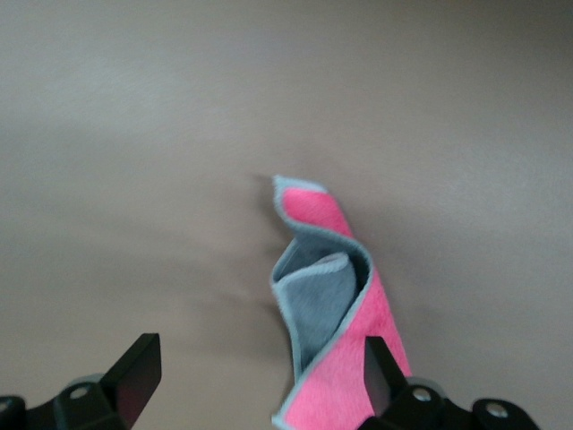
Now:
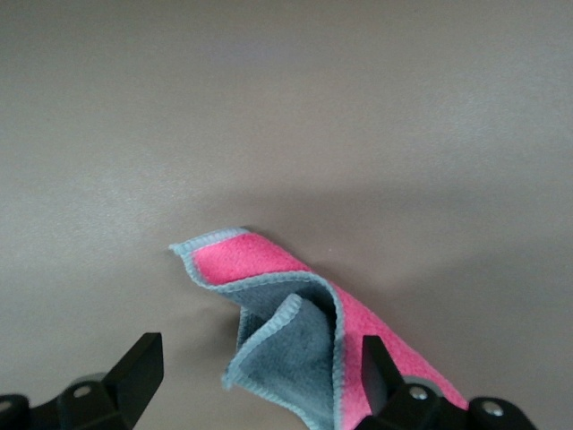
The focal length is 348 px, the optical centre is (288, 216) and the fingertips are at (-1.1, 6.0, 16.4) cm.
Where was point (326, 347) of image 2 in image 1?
[349, 299]
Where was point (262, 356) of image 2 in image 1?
[304, 286]
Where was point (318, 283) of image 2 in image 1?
[361, 255]
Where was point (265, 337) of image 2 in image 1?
[315, 273]
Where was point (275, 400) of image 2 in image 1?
[287, 320]
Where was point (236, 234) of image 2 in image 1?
[321, 191]
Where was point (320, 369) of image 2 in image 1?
[338, 311]
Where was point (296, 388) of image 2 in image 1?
[314, 316]
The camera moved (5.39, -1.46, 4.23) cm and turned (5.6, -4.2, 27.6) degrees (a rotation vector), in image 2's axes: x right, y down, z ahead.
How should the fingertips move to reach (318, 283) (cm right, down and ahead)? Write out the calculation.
In image 1: (361, 255)
Lens distortion: small
Corrected for the turn = (361, 255) rotated by (-5.6, 4.2, -27.6) degrees = (406, 244)
Disparity in x = 406 - 318 = 88 px
Pixels from centre = 406 - 288 = 118 px
Depth = (focal length * move right - pixels from centre * move ahead) / disparity = (348 * 5.39 - 118 * 4.23) / 88 = (1875.72 - 499.14) / 88 = 1376.58 / 88 = 15.6 cm
Right of the camera = (x - centre x) * depth / focal length = (318 - 288) * 15.6 / 348 = 1.3 cm
Down from the camera = (y - centre y) * depth / focal length = (283 - 216) * 15.6 / 348 = 3.0 cm
From the fingertips = (right, down, depth) - fingertips = (1.3, 3.0, 15.6) - (-1.1, 6.0, 16.4) = (2.4, -3.0, -0.8) cm
Is that point where the fingertips would close? no
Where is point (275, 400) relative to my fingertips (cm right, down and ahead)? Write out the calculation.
In image 1: (287, 320)
Lens distortion: small
Corrected for the turn = (287, 320) rotated by (-5.6, 4.2, -27.6) degrees = (371, 340)
Disparity in x = 371 - 275 = 96 px
Pixels from centre = 371 - 288 = 83 px
Depth = (focal length * move right - pixels from centre * move ahead) / disparity = (348 * 5.39 - 83 * 4.23) / 96 = (1875.72 - 351.09) / 96 = 1524.63 / 96 = 15.9 cm
Right of the camera = (x - centre x) * depth / focal length = (275 - 288) * 15.9 / 348 = -0.6 cm
Down from the camera = (y - centre y) * depth / focal length = (400 - 216) * 15.9 / 348 = 8.4 cm
From the fingertips = (right, down, depth) - fingertips = (-0.6, 8.4, 15.9) - (-1.1, 6.0, 16.4) = (0.5, 2.4, -0.5) cm
Is that point where the fingertips would close? no
